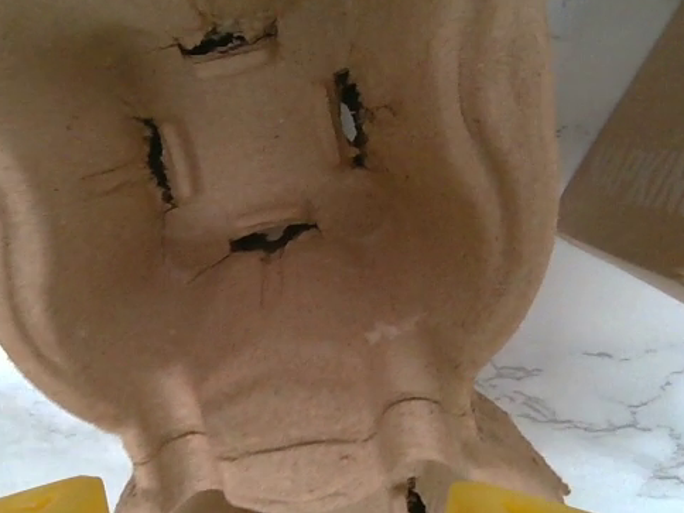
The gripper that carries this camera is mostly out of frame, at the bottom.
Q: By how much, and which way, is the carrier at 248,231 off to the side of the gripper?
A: It comes to 0.007m left.
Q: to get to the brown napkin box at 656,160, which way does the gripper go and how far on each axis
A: The move is 0.085m right, 0.047m up and 0.056m forward.
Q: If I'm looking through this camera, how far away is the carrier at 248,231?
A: Maybe 0.135m.
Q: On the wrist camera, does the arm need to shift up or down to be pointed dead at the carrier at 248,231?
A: Direction: up.
